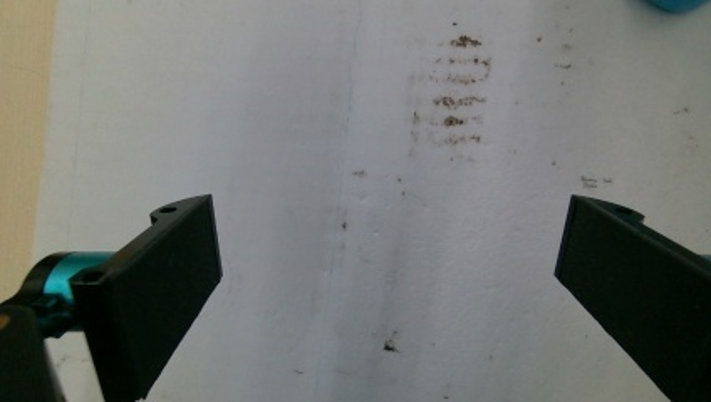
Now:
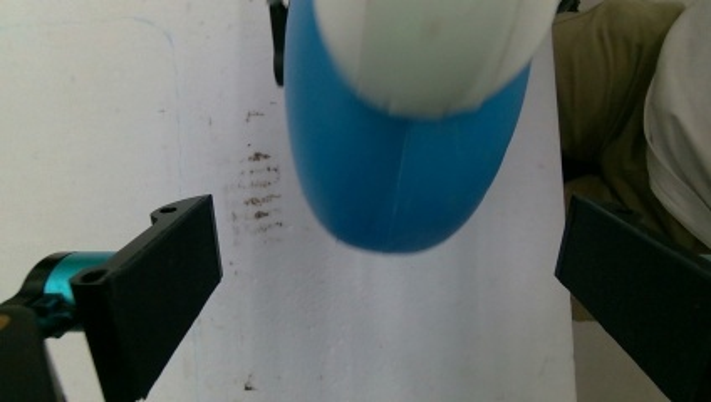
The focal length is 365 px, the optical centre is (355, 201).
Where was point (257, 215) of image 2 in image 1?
[448, 121]
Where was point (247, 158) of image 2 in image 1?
[449, 41]
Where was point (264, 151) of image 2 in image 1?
[474, 35]
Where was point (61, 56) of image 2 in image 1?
out of view
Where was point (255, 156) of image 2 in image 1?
[461, 40]
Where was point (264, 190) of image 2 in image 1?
[464, 88]
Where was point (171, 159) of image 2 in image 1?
[347, 29]
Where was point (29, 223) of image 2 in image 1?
[162, 85]
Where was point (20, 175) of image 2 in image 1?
[163, 24]
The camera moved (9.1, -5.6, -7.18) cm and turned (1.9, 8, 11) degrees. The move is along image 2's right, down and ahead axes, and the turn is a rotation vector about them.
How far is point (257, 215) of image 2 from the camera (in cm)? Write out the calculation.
Same point in image 1: (448, 121)
Lens distortion: small
Corrected for the turn = (448, 121) rotated by (-1.9, -8, -11) degrees = (380, 124)
Parallax in x = 380 - 257 = 123 px
Pixels from centre = 380 - 355 = 25 px
Depth = (focal length * move right - pixels from centre * move ahead) / parallax = (365 * 9.1 - 25 * (-7.18)) / 123 = (3321.5 - (-179.5)) / 123 = 3501 / 123 = 28.5 cm
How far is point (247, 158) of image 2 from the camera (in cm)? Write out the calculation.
Same point in image 1: (449, 41)
Lens distortion: small
Corrected for the turn = (449, 41) rotated by (-1.9, -8, -11) degrees = (366, 49)
Parallax in x = 366 - 247 = 119 px
Pixels from centre = 366 - 355 = 11 px
Depth = (focal length * move right - pixels from centre * move ahead) / parallax = (365 * 9.1 - 11 * (-7.18)) / 119 = (3321.5 - (-78.98)) / 119 = 3400.48 / 119 = 28.6 cm
